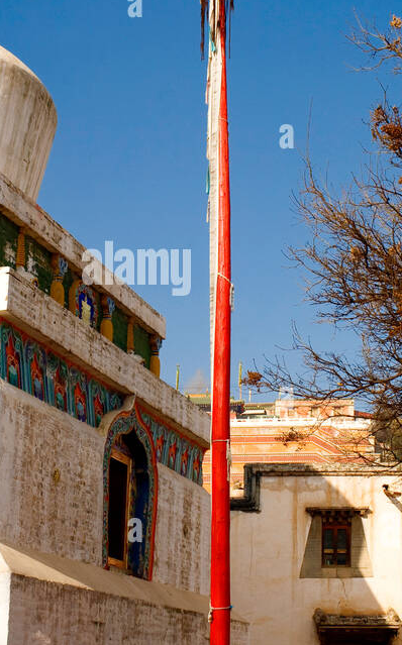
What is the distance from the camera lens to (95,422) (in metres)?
15.1

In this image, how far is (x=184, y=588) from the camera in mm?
17987

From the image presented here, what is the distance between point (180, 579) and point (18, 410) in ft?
20.1

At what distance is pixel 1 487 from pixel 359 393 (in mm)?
4290

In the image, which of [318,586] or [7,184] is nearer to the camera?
[7,184]

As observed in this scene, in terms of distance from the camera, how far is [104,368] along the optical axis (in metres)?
15.1

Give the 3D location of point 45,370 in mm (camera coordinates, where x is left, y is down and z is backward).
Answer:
(1765, 552, -13710)

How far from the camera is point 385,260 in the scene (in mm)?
9628

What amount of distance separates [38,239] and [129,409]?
2594 mm

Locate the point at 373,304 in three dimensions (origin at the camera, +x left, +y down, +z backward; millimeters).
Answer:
(-1374, -146, -9766)

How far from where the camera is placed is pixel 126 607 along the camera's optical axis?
14.3 meters

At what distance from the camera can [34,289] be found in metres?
13.2

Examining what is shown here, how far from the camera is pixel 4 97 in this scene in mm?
16379

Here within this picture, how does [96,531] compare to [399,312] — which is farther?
[96,531]

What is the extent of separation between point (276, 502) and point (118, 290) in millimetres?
8379

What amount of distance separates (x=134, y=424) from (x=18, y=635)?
5.27 metres

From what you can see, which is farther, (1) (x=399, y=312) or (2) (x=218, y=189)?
(2) (x=218, y=189)

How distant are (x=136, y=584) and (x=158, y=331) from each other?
481 cm

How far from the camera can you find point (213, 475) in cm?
1178

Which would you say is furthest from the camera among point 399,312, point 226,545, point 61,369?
point 61,369

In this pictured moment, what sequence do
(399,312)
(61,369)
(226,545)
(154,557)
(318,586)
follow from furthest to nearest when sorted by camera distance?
(318,586), (154,557), (61,369), (226,545), (399,312)

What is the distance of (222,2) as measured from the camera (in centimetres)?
1306

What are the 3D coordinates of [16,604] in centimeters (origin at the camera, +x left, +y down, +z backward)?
(174, 266, -1135)
